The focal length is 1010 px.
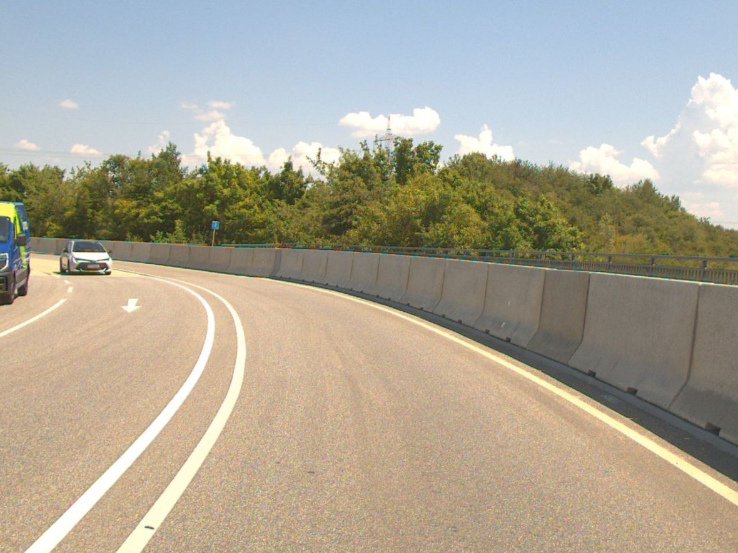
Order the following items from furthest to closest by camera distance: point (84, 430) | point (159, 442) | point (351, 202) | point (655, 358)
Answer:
point (351, 202)
point (655, 358)
point (84, 430)
point (159, 442)

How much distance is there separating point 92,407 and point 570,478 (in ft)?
16.3

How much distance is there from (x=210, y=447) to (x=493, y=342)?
27.7 feet

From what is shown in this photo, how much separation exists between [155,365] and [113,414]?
3852 mm

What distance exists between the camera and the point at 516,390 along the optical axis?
1056 centimetres

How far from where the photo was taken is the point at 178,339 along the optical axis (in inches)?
645

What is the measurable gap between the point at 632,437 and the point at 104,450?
400cm

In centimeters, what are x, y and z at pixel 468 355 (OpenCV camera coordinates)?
(139, 104, 1397)

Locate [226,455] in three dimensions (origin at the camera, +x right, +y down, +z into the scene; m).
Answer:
(-1.01, 1.21, 7.31)

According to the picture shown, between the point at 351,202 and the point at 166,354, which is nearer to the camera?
the point at 166,354

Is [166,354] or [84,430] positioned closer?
[84,430]

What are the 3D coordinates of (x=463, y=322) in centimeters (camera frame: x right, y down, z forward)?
(176, 81, 1887)

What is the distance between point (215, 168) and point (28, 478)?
70985mm

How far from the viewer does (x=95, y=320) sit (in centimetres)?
2003

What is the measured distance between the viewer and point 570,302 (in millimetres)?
13281

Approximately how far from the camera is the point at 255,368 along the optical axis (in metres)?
12.5

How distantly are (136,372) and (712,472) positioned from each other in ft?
24.8

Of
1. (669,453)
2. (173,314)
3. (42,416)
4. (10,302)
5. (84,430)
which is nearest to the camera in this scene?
(669,453)

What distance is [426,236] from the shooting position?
140 feet

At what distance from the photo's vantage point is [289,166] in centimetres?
6737

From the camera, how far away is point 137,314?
21.8 m

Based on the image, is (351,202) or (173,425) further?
(351,202)

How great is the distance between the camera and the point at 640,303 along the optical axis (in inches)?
415
